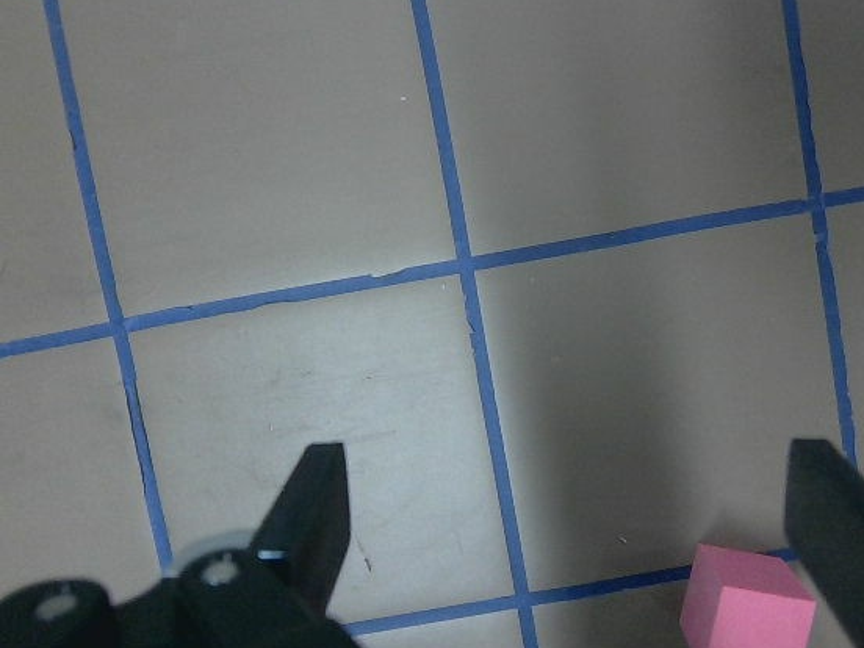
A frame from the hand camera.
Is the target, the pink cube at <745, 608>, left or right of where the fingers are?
Right
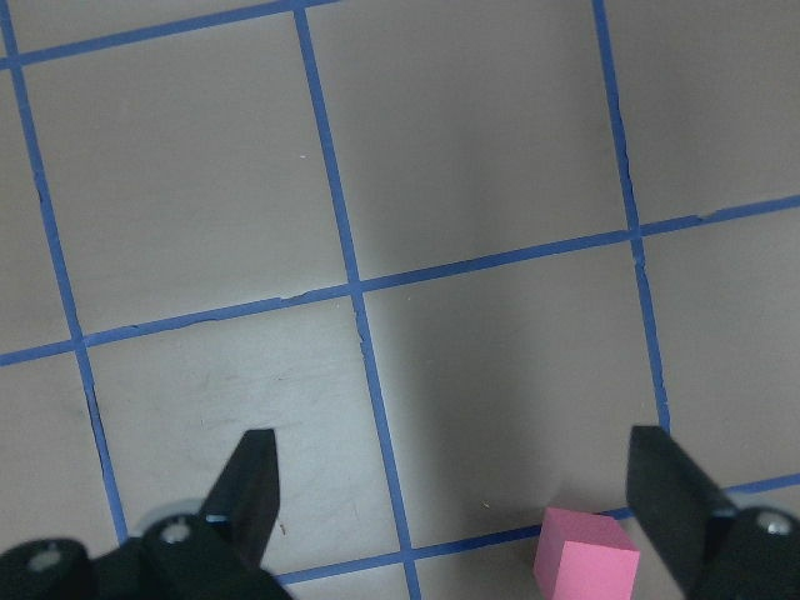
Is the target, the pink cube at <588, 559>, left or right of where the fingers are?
Right
